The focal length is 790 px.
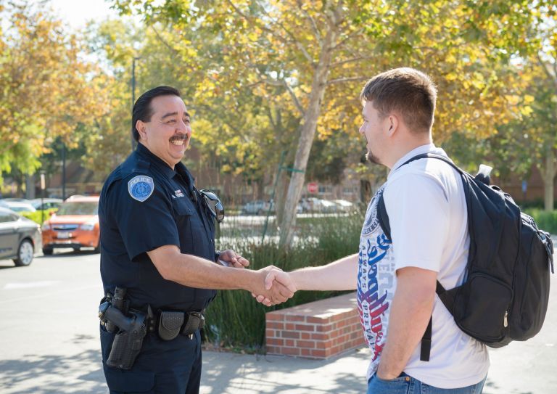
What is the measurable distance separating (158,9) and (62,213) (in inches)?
490

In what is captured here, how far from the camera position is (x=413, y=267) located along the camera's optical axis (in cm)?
244

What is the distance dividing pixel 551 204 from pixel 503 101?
31.5m

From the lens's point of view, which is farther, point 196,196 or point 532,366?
point 532,366

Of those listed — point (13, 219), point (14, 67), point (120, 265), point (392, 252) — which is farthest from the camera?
point (14, 67)

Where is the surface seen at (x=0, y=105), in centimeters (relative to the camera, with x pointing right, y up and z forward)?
(-991, 326, 2814)

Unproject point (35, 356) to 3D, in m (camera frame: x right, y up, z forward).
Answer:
(-2.45, -1.61, 7.95)

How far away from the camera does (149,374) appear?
3.36m

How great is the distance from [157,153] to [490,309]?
69.3 inches

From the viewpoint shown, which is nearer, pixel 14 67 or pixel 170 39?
pixel 170 39

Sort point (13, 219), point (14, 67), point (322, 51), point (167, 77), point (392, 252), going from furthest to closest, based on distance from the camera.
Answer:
point (167, 77) > point (14, 67) > point (13, 219) > point (322, 51) > point (392, 252)

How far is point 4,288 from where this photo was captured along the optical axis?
14.2 meters

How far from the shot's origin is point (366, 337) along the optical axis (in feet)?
9.02

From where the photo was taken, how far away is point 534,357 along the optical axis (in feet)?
25.3

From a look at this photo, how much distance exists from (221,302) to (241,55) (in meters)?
8.77

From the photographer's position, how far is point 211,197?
389 centimetres

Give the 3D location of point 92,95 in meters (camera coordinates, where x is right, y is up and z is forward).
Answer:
(-7.55, 4.12, 32.03)

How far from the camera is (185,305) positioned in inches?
138

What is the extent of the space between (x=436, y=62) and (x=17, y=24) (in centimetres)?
1855

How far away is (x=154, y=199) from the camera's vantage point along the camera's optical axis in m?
3.31

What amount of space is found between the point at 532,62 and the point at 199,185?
28233mm

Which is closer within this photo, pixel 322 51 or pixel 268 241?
pixel 268 241

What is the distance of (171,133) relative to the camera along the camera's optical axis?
3625 millimetres
